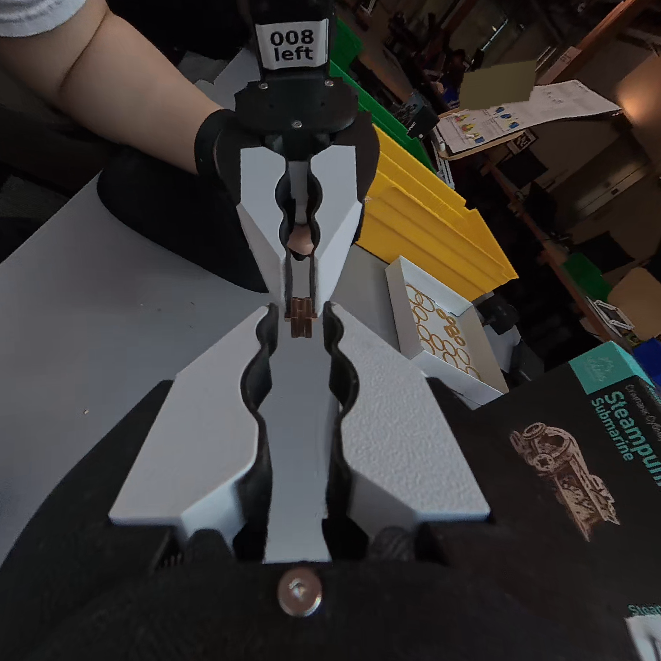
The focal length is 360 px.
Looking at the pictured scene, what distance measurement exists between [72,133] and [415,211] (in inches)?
17.64

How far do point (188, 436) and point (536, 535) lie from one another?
0.221 ft

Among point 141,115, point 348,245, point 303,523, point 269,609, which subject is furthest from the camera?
point 141,115

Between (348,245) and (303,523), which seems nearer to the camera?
(348,245)

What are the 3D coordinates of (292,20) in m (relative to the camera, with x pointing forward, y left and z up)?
(0.193, 0.021, 0.162)

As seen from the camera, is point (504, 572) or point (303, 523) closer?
point (504, 572)

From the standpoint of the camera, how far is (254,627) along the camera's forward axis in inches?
1.78

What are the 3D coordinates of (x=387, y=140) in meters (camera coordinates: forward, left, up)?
(0.629, -0.094, 0.319)

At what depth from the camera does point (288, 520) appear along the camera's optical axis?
0.778 feet

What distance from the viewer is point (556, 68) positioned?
179.15 inches

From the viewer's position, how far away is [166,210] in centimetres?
31.0

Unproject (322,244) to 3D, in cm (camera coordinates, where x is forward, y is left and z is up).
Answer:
(17.6, 0.4, 4.1)

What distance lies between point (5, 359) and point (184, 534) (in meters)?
0.198

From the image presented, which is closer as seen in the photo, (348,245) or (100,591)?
(100,591)

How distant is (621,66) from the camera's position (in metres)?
5.277

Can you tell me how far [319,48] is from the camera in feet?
0.695

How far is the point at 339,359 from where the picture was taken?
10.3cm

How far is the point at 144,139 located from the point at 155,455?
345 mm

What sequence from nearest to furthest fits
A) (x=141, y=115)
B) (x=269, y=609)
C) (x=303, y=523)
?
(x=269, y=609), (x=303, y=523), (x=141, y=115)

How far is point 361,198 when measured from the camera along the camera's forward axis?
0.191m

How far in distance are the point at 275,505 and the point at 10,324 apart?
19.4 centimetres

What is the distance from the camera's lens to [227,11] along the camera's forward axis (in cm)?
78.1

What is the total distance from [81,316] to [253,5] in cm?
20.2
